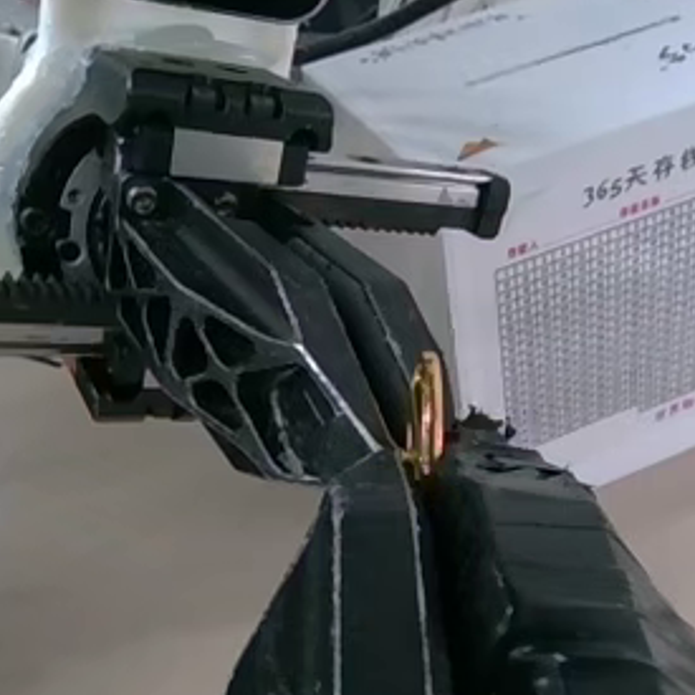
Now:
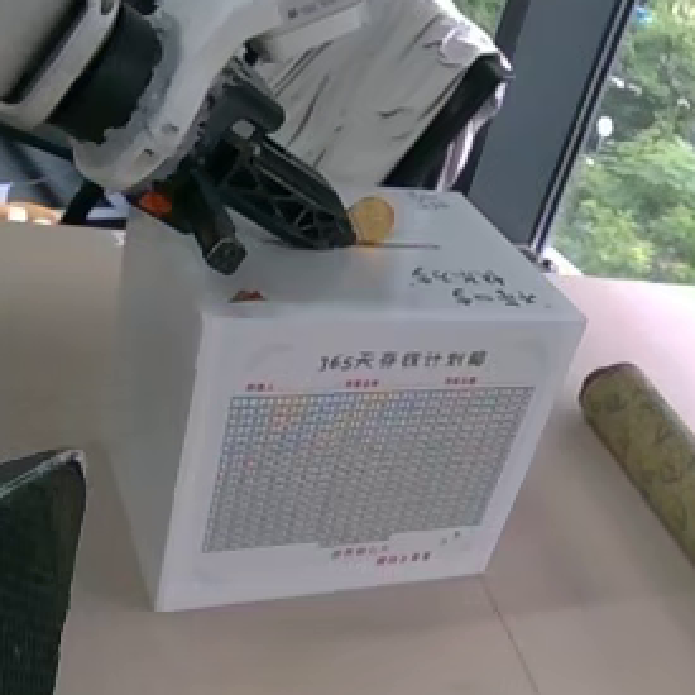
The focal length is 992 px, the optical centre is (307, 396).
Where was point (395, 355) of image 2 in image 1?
[671, 158]
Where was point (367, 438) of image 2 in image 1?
[665, 268]
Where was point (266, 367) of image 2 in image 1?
[526, 221]
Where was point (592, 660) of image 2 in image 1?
out of view
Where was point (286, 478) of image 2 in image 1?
[584, 344]
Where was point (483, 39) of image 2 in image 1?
out of view
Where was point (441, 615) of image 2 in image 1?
out of view
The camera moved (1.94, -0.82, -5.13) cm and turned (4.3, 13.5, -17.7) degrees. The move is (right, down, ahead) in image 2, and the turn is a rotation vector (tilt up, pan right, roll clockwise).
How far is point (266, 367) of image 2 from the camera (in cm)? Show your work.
Match in image 1: (526, 221)
Lens distortion: small
With the camera's turn undone = (526, 221) rotated by (-4.3, -13.5, 17.7) degrees = (321, 337)
Disparity in x = 321 - 266 = 55 px
Pixels from centre = 321 - 307 = 14 px
Depth = (focal length * move right - pixels from centre * move ahead) / disparity = (992 * 1.94 - 14 * (-5.13)) / 55 = (1924.48 - (-71.82)) / 55 = 1996.3 / 55 = 36.3 cm
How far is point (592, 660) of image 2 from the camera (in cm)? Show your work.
Match in image 1: out of view, so can't triangulate
Estimated depth: about 46.6 cm
